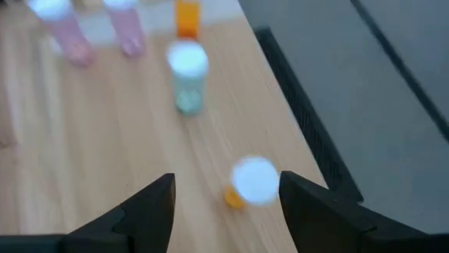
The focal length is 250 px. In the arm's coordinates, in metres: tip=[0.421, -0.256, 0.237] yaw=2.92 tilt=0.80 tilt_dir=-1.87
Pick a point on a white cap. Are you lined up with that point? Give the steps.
White cap: at (256, 175)
Where the gripper would land if lowered vertically: (209, 213)
Error right in the image ≈ 0.021 m
Error up in the image ≈ 0.012 m
Image right, in the arm's axes = (cos(yaw), sin(yaw)) = (cos(2.92), sin(2.92)) = (-0.976, 0.220)
Image up, in the arm's axes = (-sin(yaw), cos(yaw)) = (-0.220, -0.976)
Move = error right × image right + error up × image up = 0.021 × (-0.976, 0.220) + 0.012 × (-0.220, -0.976) = (-0.023, -0.007) m
Goal = tip + move = (0.421, -0.256) + (-0.023, -0.007) = (0.398, -0.263) m
Distance to move = √((-0.023)² + (-0.007)²) = 0.024 m
Lined up (within 0.02 m)? 0.024 ≥ 0.02, so no
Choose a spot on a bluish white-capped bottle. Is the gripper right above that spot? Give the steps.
Bluish white-capped bottle: at (187, 55)
Where the gripper would land if lowered vertically: (209, 213)
Error right in the image ≈ -0.021 m
Error up in the image ≈ 0.092 m
Image right, in the arm's axes = (cos(yaw), sin(yaw)) = (cos(2.92), sin(2.92)) = (-0.976, 0.220)
Image up, in the arm's axes = (-sin(yaw), cos(yaw)) = (-0.220, -0.976)
Move = error right × image right + error up × image up = -0.021 × (-0.976, 0.220) + 0.092 × (-0.220, -0.976) = (0.000, -0.094) m
Goal = tip + move = (0.421, -0.256) + (0.000, -0.094) = (0.421, -0.350) m
Distance to move = √(0.000² + (-0.094)²) = 0.094 m
Lined up (within 0.02 m)? 0.094 ≥ 0.02, so no
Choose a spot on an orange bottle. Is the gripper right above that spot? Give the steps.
Orange bottle: at (185, 20)
Where the gripper would land if lowered vertically: (209, 213)
Error right in the image ≈ -0.025 m
Error up in the image ≈ 0.165 m
Image right, in the arm's axes = (cos(yaw), sin(yaw)) = (cos(2.92), sin(2.92)) = (-0.976, 0.220)
Image up, in the arm's axes = (-sin(yaw), cos(yaw)) = (-0.220, -0.976)
Move = error right × image right + error up × image up = -0.025 × (-0.976, 0.220) + 0.165 × (-0.220, -0.976) = (-0.012, -0.167) m
Goal = tip + move = (0.421, -0.256) + (-0.012, -0.167) = (0.409, -0.423) m
Distance to move = √((-0.012)² + (-0.167)²) = 0.167 m
Lined up (within 0.02 m)? 0.167 ≥ 0.02, so no
